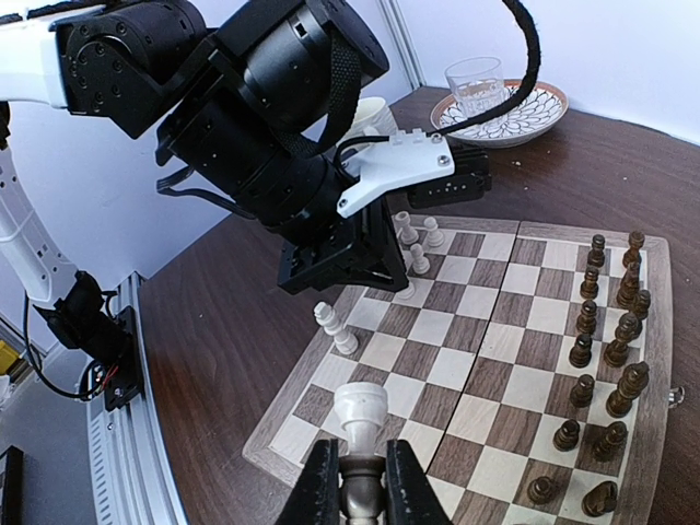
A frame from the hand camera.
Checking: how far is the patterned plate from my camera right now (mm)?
486 millimetres
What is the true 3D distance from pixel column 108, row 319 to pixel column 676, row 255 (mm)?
665 millimetres
